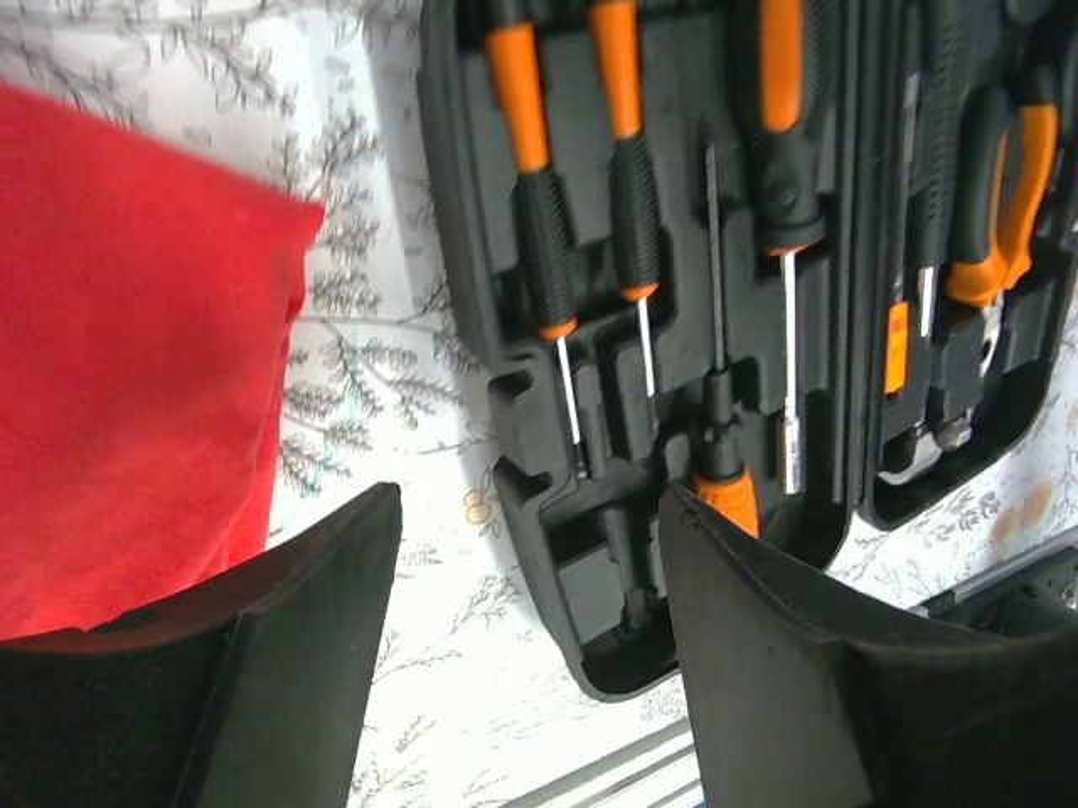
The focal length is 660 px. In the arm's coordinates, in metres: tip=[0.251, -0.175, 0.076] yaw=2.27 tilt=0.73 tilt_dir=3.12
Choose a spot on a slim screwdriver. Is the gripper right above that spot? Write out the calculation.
Slim screwdriver: at (511, 41)
Going straight down, the gripper lands at: (422, 411)
Gap right in the image: about 0.016 m
Gap up in the image: about 0.098 m
Image right, in the arm's axes = (cos(yaw), sin(yaw)) = (cos(2.27), sin(2.27)) = (-0.644, 0.765)
Image up, in the arm's axes = (-sin(yaw), cos(yaw)) = (-0.765, -0.644)
Move = gap right * image right + gap up * image up = 0.016 * (-0.644, 0.765) + 0.098 * (-0.765, -0.644) = (-0.085, -0.051) m
Target = tip + move = (0.251, -0.175) + (-0.085, -0.051) = (0.166, -0.226) m
Distance to move = sqrt((-0.085)^2 + (-0.051)^2) = 0.099 m
Lined up (within 0.02 m)? 0.099 >= 0.02, so no
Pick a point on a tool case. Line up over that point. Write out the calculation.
Tool case: at (581, 531)
Going straight down, the gripper lands at: (422, 411)
Gap right in the image: about 0.049 m
Gap up in the image: about -0.048 m
Image right, in the arm's axes = (cos(yaw), sin(yaw)) = (cos(2.27), sin(2.27)) = (-0.644, 0.765)
Image up, in the arm's axes = (-sin(yaw), cos(yaw)) = (-0.765, -0.644)
Move = gap right * image right + gap up * image up = 0.049 * (-0.644, 0.765) + (-0.048) * (-0.765, -0.644) = (0.005, 0.068) m
Target = tip + move = (0.251, -0.175) + (0.005, 0.068) = (0.256, -0.107) m
Distance to move = sqrt(0.005^2 + 0.068^2) = 0.068 m
Lined up to begin with (within 0.02 m)? 0.068 >= 0.02, so no
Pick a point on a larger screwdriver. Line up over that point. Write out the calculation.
Larger screwdriver: at (784, 83)
Going straight down, the gripper lands at: (422, 411)
Gap right in the image: about 0.103 m
Gap up in the image: about 0.095 m
Image right, in the arm's axes = (cos(yaw), sin(yaw)) = (cos(2.27), sin(2.27)) = (-0.644, 0.765)
Image up, in the arm's axes = (-sin(yaw), cos(yaw)) = (-0.765, -0.644)
Move = gap right * image right + gap up * image up = 0.103 * (-0.644, 0.765) + 0.095 * (-0.765, -0.644) = (-0.139, 0.018) m
Target = tip + move = (0.251, -0.175) + (-0.139, 0.018) = (0.112, -0.157) m
Distance to move = sqrt((-0.139)^2 + 0.018^2) = 0.140 m
Lined up to begin with (within 0.02 m)? 0.140 >= 0.02, so no
